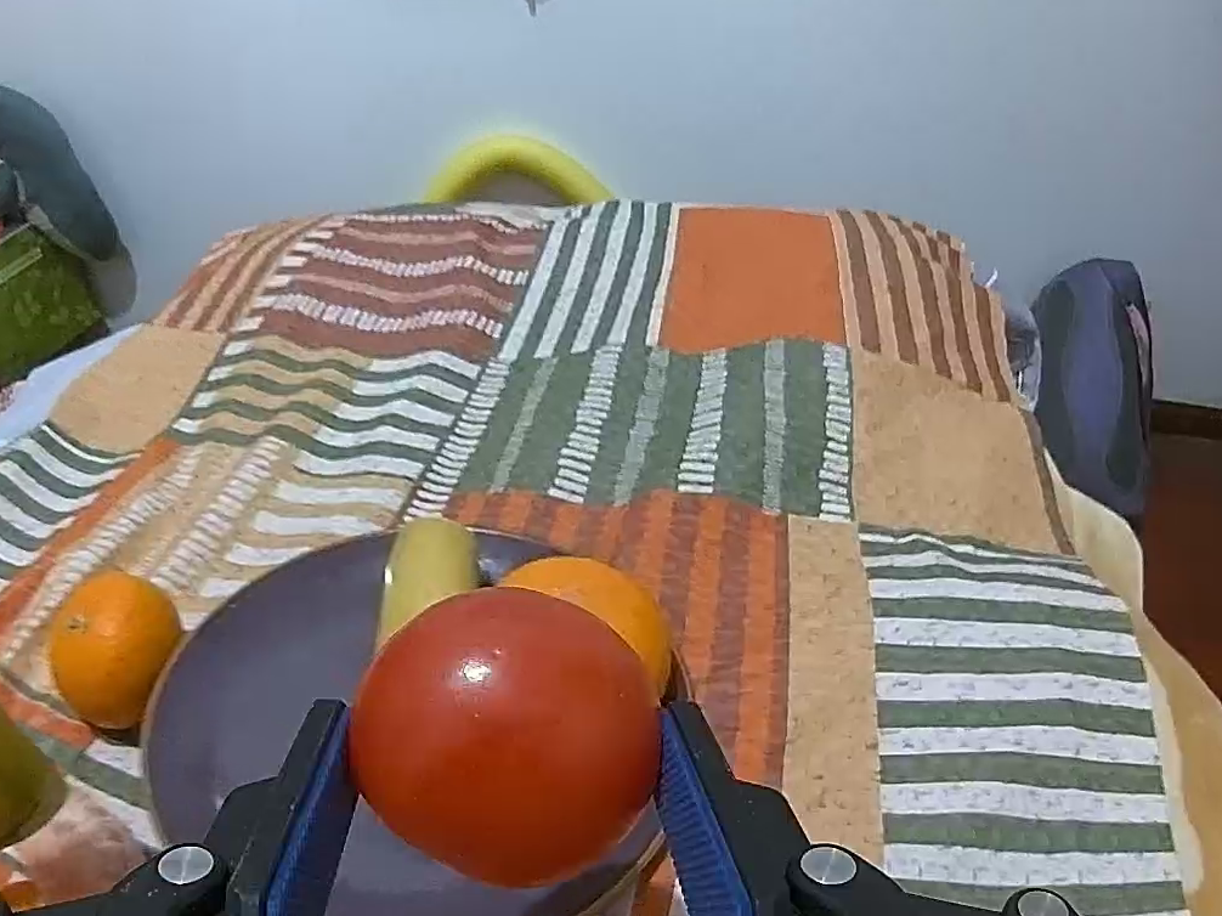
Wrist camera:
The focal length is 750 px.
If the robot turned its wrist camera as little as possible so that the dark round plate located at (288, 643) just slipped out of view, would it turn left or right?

right

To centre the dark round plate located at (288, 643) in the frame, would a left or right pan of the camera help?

left

